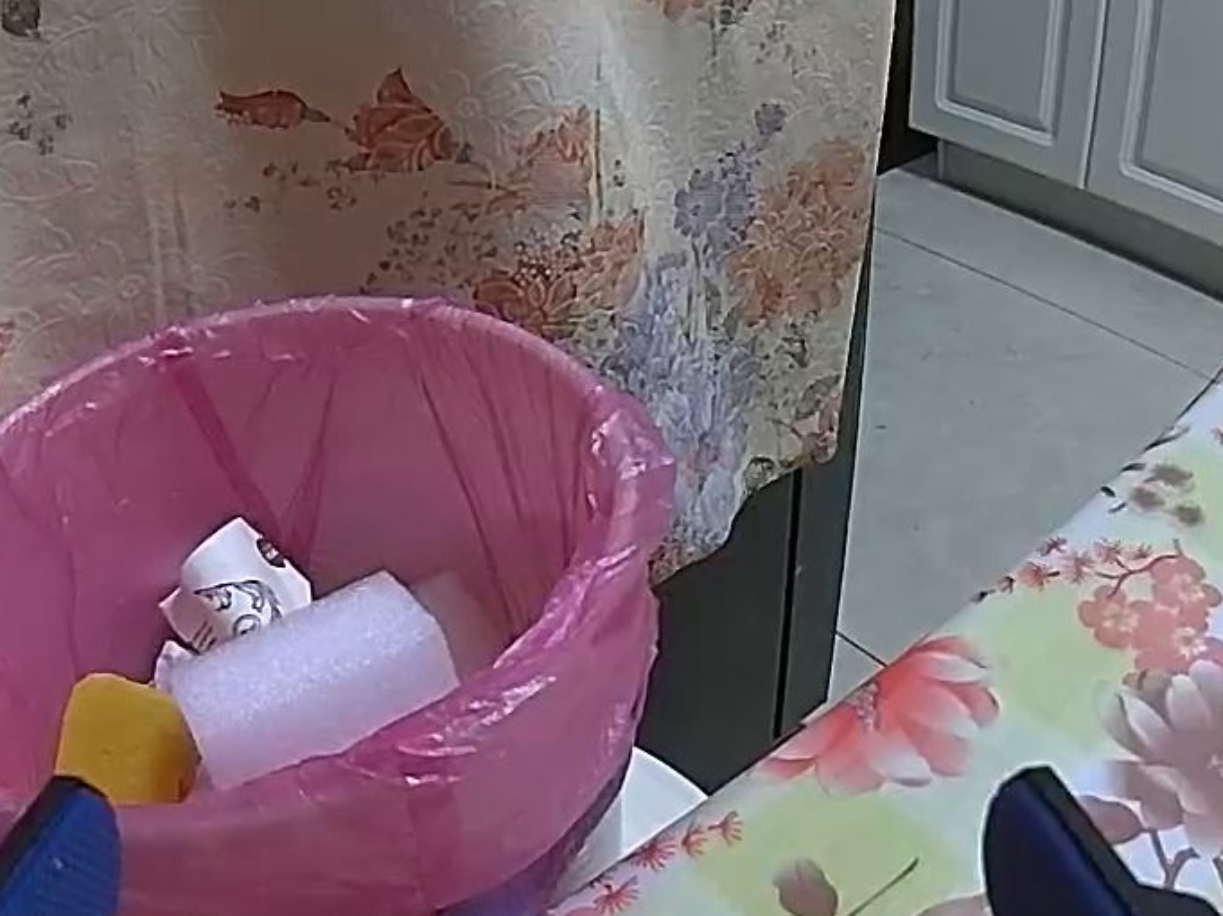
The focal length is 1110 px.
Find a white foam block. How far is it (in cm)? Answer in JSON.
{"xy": [352, 661], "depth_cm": 32.6}
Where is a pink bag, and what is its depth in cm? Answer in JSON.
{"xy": [412, 442], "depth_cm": 42.4}
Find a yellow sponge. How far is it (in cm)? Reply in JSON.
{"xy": [123, 733], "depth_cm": 36.4}
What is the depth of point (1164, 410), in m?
1.399
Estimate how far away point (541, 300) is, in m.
0.470
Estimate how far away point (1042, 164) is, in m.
1.759
